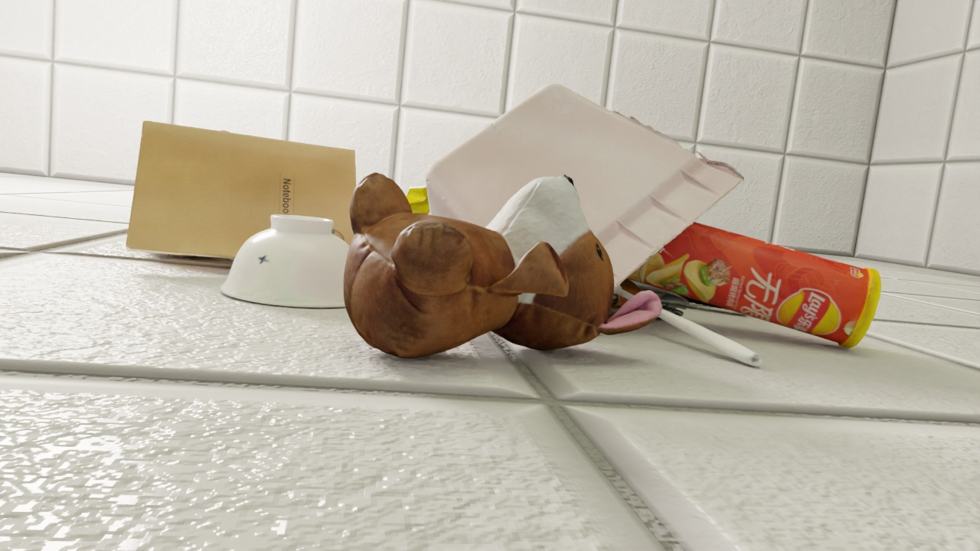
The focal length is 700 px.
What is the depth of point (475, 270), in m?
0.38
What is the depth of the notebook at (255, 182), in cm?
68.8
